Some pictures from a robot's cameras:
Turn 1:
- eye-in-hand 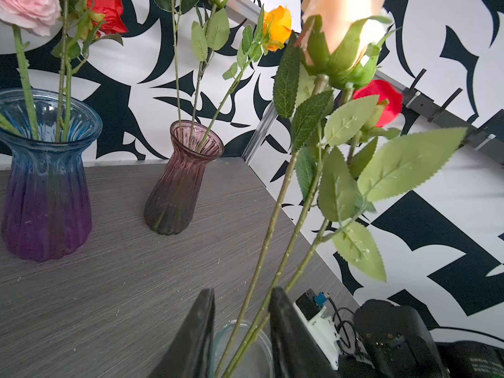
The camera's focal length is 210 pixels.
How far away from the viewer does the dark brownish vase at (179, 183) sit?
Around 38.1 centimeters.
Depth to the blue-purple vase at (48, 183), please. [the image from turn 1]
Around 24.9 centimeters.
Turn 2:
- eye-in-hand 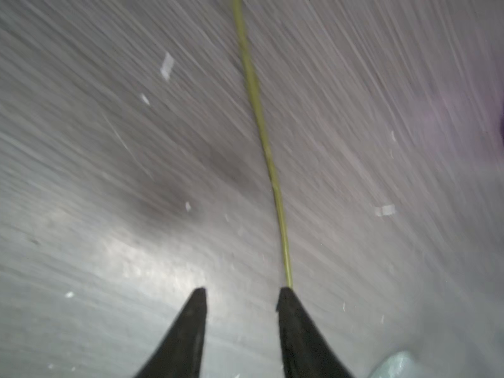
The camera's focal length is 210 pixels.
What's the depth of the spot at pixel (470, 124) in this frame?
Around 19.8 centimeters.
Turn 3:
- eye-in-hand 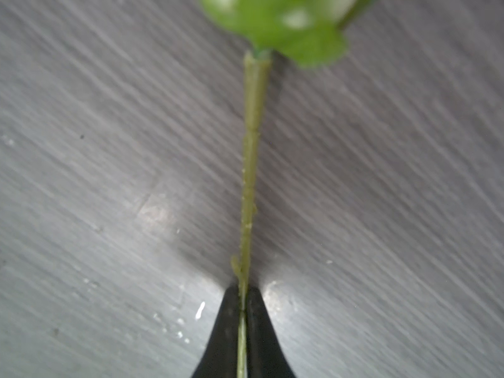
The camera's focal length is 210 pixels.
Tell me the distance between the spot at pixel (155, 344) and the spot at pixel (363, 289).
Around 10.3 centimeters.
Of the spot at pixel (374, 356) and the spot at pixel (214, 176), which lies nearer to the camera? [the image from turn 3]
The spot at pixel (214, 176).
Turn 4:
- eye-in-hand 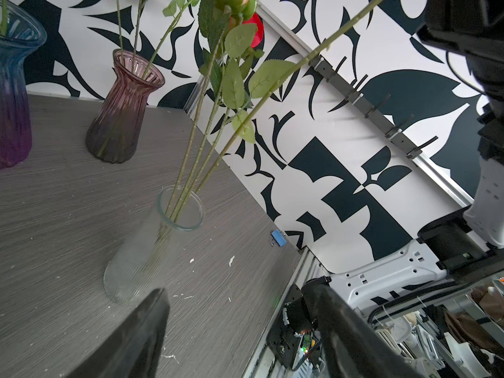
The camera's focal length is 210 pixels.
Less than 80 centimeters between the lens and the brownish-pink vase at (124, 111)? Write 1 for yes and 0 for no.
1
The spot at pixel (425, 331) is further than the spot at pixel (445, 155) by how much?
Around 23.9 centimeters.
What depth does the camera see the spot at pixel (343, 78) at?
Around 63.6 centimeters.
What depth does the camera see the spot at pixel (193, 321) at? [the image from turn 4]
Around 39.1 centimeters.
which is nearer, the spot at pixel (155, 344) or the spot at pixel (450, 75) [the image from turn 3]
The spot at pixel (450, 75).
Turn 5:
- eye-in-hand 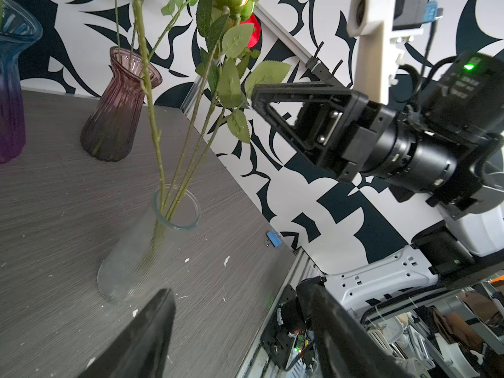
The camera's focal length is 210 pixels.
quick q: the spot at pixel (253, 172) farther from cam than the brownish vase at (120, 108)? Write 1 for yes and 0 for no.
1
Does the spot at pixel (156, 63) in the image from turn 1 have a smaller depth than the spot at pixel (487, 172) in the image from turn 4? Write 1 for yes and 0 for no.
0
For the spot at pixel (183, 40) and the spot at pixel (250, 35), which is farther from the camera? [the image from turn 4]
The spot at pixel (183, 40).
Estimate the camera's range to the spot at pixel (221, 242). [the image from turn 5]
Around 56.6 centimeters.
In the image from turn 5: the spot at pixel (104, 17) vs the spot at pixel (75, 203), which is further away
The spot at pixel (104, 17).
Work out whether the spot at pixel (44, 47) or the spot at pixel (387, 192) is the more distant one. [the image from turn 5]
The spot at pixel (387, 192).
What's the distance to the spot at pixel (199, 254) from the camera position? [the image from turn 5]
Around 49.5 centimeters.
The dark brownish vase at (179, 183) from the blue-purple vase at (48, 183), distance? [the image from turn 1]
Around 17.9 centimeters.
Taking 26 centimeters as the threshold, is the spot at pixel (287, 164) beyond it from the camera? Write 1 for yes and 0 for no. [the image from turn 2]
0
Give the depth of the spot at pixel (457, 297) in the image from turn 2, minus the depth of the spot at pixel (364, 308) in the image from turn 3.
17.5 centimeters.
